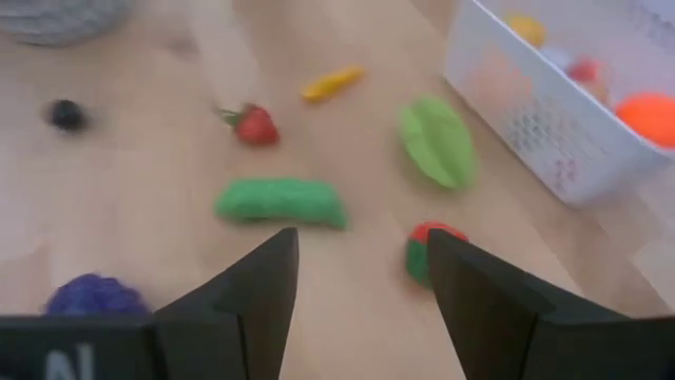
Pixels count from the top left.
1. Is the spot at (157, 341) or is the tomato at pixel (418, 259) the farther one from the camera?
The tomato at pixel (418, 259)
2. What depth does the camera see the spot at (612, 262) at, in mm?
Roughly 245mm
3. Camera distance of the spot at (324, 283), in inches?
Roughly 9.2in
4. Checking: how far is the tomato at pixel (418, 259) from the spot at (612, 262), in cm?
Roughly 15.4cm
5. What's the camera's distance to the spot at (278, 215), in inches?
Roughly 9.5in
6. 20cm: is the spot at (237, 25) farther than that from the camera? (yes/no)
Yes
